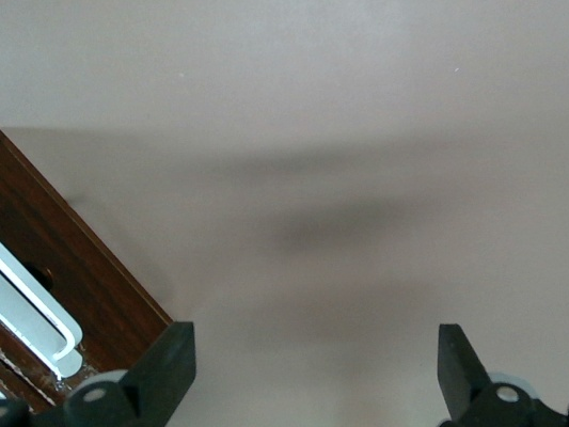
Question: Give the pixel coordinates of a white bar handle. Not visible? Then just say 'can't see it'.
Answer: 37,315

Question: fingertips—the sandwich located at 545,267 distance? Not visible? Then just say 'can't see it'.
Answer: can't see it

